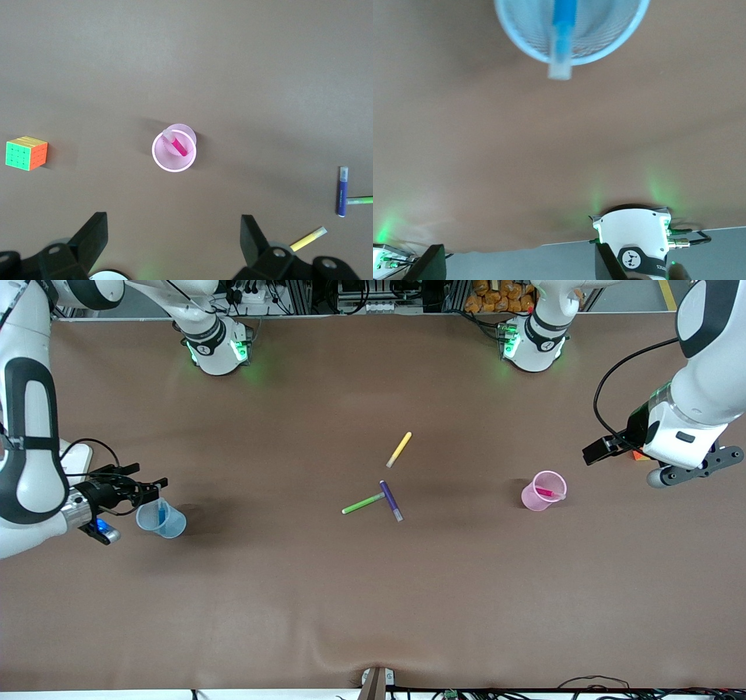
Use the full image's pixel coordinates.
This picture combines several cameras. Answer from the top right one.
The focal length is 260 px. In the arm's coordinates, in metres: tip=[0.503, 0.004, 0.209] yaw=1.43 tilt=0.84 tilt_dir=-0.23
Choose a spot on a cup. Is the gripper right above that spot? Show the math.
Cup: pixel (522, 36)
Where the gripper would land: (541, 55)
Offset right in the picture ~ -0.008 m
Offset up in the picture ~ 0.073 m
Picture right, in the arm's axes = (cos(yaw), sin(yaw)) = (cos(1.43), sin(1.43)) = (0.140, 0.990)
Picture up, in the arm's axes = (-sin(yaw), cos(yaw)) = (-0.990, 0.140)
Move = offset right * picture right + offset up * picture up = -0.008 * (0.140, 0.990) + 0.073 * (-0.990, 0.140) = (-0.073, 0.002) m
Goal = tip + move = (0.503, 0.004) + (-0.073, 0.002) = (0.430, 0.006) m
Length of the move = sqrt((-0.073)**2 + 0.002**2) = 0.073 m
Lined up (within 0.02 m)? 0.073 >= 0.02, so no
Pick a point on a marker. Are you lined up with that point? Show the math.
Marker: pixel (563, 31)
Where the gripper would land: (541, 55)
Offset right in the picture ~ 0.021 m
Offset up in the picture ~ 0.075 m
Picture right, in the arm's axes = (cos(yaw), sin(yaw)) = (cos(1.43), sin(1.43)) = (0.140, 0.990)
Picture up, in the arm's axes = (-sin(yaw), cos(yaw)) = (-0.990, 0.140)
Move = offset right * picture right + offset up * picture up = 0.021 * (0.140, 0.990) + 0.075 * (-0.990, 0.140) = (-0.071, 0.031) m
Goal = tip + move = (0.503, 0.004) + (-0.071, 0.031) = (0.432, 0.035) m
Length of the move = sqrt((-0.071)**2 + 0.031**2) = 0.077 m
Lined up (within 0.02 m)? 0.077 >= 0.02, so no
